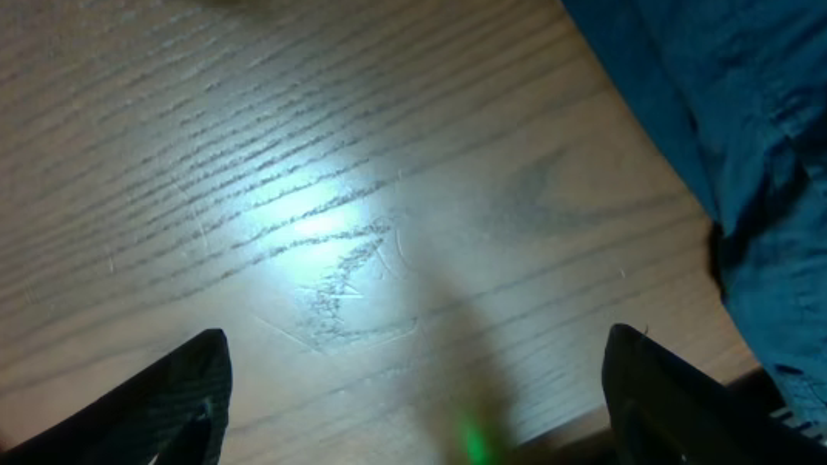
In the pointing direction, the distance still to close between the jaws and the fabric at column 738, row 6 is 0.10 m.
The side-to-side move that centers the gripper on the fabric at column 738, row 6 is 0.10 m to the right.
From the hand camera's perspective, the fabric at column 738, row 6 is offset from the gripper centerline by 0.06 m up.
